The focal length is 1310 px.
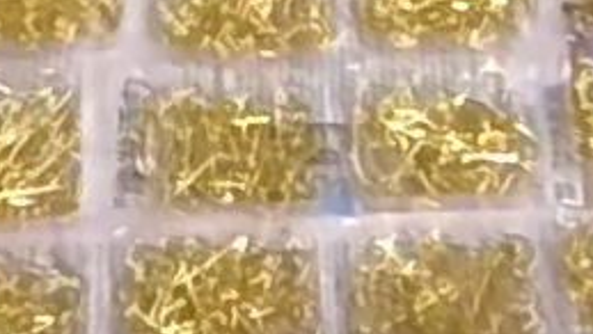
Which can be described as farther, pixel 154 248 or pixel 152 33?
pixel 152 33

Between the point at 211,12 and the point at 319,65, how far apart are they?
1.89 inches

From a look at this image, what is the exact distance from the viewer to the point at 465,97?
0.521 meters

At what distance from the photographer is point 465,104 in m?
0.514

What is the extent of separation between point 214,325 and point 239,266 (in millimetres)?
25

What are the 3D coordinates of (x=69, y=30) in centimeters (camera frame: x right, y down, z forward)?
(-8.8, -5.3, 52.4)

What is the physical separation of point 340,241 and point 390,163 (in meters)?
0.045

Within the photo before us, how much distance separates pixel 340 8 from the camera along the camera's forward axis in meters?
0.530

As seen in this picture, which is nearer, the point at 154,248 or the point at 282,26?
the point at 154,248

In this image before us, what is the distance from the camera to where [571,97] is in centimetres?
52.3

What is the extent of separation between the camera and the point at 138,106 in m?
0.512

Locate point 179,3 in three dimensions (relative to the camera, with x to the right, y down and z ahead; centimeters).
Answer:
(-4.6, -6.5, 53.2)

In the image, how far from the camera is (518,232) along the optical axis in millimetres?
501

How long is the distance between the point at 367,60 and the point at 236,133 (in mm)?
69

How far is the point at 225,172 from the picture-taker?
0.495 metres

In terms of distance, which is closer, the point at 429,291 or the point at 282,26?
the point at 429,291

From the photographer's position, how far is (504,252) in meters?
0.490

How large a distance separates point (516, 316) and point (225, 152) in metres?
0.125

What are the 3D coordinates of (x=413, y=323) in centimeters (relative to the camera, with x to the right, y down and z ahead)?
(4.3, 5.7, 47.7)

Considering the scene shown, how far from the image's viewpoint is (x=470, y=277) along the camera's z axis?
0.484 m

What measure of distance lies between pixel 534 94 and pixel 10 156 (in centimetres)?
20.6
